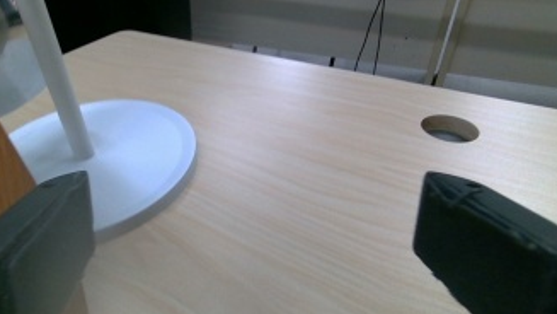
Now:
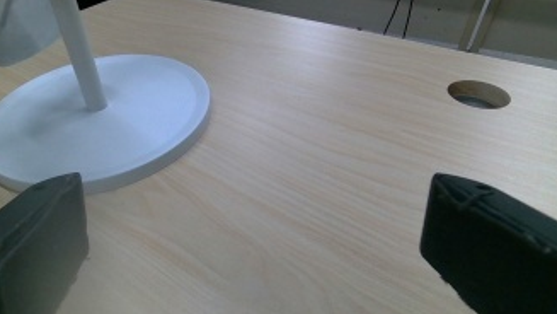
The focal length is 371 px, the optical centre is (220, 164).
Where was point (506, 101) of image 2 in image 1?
[475, 134]
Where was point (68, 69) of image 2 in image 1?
[53, 116]
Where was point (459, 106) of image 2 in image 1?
[432, 141]
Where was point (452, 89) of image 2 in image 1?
[425, 124]
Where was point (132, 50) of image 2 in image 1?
[116, 95]
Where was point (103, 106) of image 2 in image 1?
[90, 154]
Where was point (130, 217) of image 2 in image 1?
[123, 270]
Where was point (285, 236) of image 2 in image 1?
[278, 282]
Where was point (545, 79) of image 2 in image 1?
[508, 111]
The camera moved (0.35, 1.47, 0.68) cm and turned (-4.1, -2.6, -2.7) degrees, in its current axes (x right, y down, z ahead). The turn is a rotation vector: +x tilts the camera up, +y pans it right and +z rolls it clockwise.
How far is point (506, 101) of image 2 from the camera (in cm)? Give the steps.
Same point in image 1: (475, 134)
Lens distortion: small
Corrected for the turn = (475, 134) rotated by (4.1, 2.6, 2.7) degrees = (504, 119)
Parallax in y = 119 - 101 = 18 px
Pixels from centre = 119 - 164 = -45 px
Depth = (focal length * move down - pixels from centre * move ahead) / parallax = (371 * 1.47 - (-45) * 0.68) / 18 = (545.37 - (-30.6)) / 18 = 575.97 / 18 = 32.0 cm
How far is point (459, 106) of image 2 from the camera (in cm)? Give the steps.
Same point in image 1: (432, 141)
Lens distortion: small
Corrected for the turn = (432, 141) rotated by (4.1, 2.6, 2.7) degrees = (458, 124)
Parallax in y = 124 - 106 = 18 px
Pixels from centre = 124 - 164 = -40 px
Depth = (focal length * move down - pixels from centre * move ahead) / parallax = (371 * 1.47 - (-40) * 0.68) / 18 = (545.37 - (-27.2)) / 18 = 572.57 / 18 = 31.8 cm
